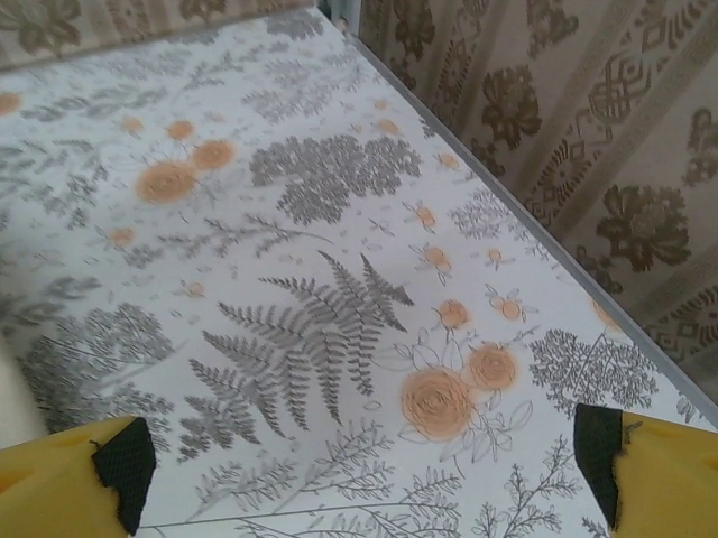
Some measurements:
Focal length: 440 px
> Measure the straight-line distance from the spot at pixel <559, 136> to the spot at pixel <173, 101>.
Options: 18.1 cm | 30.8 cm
30.8 cm
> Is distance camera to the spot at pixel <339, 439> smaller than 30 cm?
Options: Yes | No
Yes
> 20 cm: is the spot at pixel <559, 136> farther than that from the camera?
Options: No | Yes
Yes
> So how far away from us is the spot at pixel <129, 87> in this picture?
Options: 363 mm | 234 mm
363 mm
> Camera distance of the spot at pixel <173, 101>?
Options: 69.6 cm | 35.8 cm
35.8 cm
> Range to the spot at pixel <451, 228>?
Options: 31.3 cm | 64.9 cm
31.3 cm
